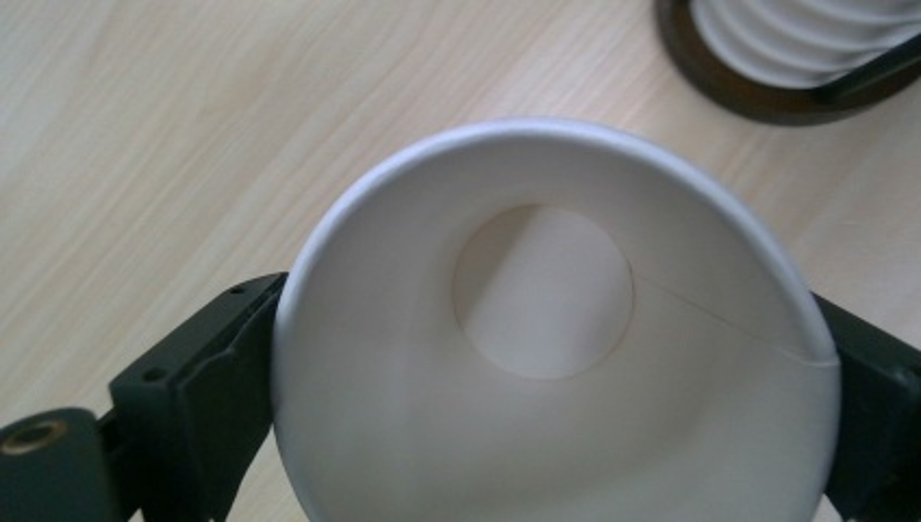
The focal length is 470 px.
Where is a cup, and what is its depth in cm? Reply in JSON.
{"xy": [544, 327], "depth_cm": 12.9}
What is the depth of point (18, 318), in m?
0.213
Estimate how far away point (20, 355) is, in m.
0.212
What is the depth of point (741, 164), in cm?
18.6
